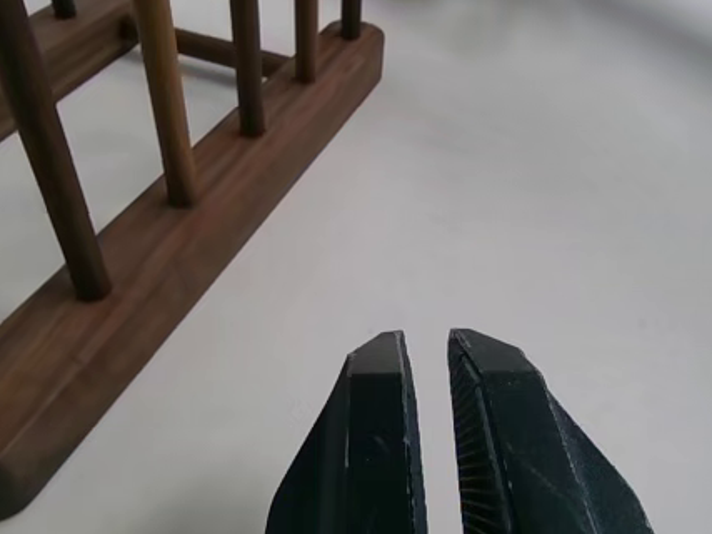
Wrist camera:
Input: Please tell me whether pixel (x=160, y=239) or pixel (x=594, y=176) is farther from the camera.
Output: Pixel (x=594, y=176)
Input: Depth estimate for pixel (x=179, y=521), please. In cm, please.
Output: Roughly 13.0 cm
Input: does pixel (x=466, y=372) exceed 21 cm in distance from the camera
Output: No
